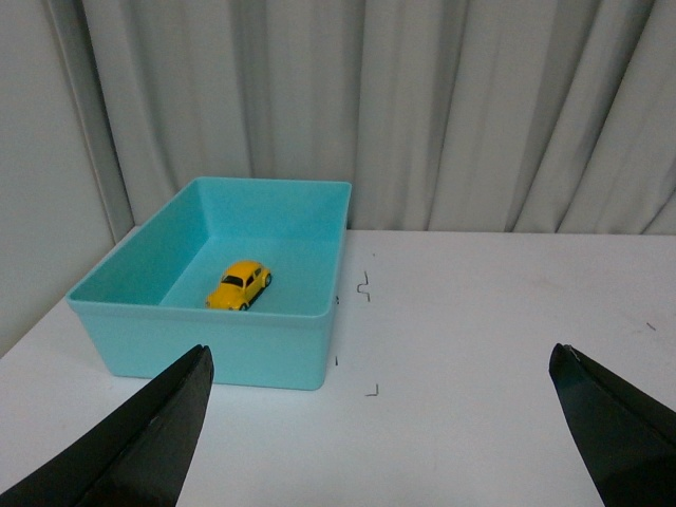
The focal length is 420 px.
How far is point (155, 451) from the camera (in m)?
0.07
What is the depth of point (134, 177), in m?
0.63
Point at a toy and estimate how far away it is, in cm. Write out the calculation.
Location: (245, 279)
Opposite edges: (222, 277), (254, 299)
Apparent span = √((254 − 222)² + (299 − 277)²) = 39 px
Real span ≈ 4.7 cm
Distance from the camera = focal length × real span ÷ apparent span = 420 × 4.7 ÷ 39 = 50.6 cm
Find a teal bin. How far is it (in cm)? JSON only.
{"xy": [205, 231], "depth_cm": 64.1}
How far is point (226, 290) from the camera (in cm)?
48.3
